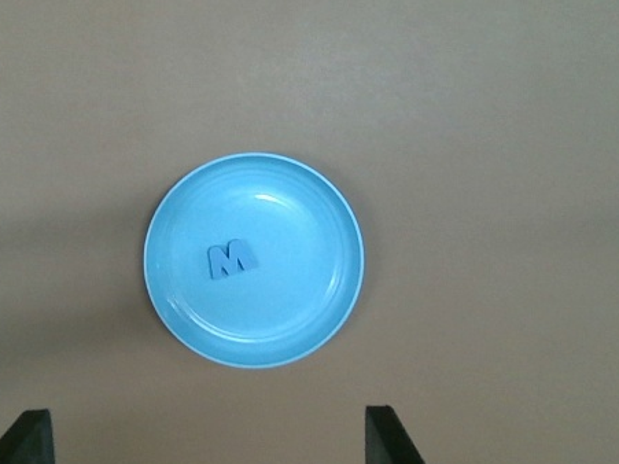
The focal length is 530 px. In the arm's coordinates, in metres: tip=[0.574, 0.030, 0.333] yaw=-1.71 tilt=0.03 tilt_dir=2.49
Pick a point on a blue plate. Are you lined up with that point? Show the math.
Blue plate: at (257, 253)
Where the gripper would land: (235, 236)
Error right in the picture ≈ 0.019 m
Error up in the picture ≈ -0.015 m
Picture right, in the arm's axes = (cos(yaw), sin(yaw)) = (cos(-1.71), sin(-1.71)) = (-0.139, -0.990)
Picture up, in the arm's axes = (-sin(yaw), cos(yaw)) = (0.990, -0.139)
Move = error right * picture right + error up * picture up = 0.019 * (-0.139, -0.990) + (-0.015) * (0.990, -0.139) = (-0.017, -0.017) m
Goal = tip + move = (0.574, 0.030) + (-0.017, -0.017) = (0.557, 0.013) m
Length of the move = sqrt((-0.017)^2 + (-0.017)^2) = 0.024 m
Lined up (within 0.02 m)? 0.024 >= 0.02, so no
